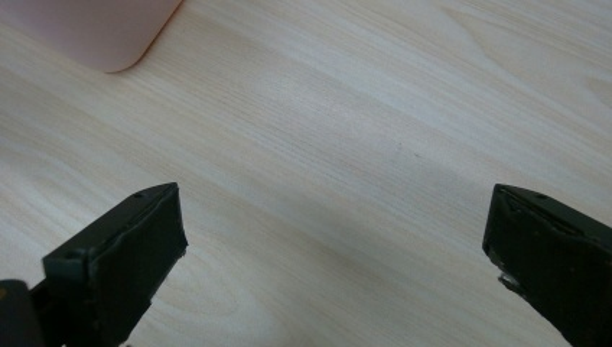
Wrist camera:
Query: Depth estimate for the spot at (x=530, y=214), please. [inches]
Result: Approximately 2.9 inches
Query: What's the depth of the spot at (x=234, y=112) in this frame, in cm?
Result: Approximately 16.9 centimeters
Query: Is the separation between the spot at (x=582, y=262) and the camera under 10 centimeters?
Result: Yep
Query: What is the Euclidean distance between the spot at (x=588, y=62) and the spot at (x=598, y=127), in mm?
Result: Approximately 37 millimeters
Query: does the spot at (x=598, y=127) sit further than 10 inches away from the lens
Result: Nope
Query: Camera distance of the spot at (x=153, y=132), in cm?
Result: Approximately 16.7 centimeters
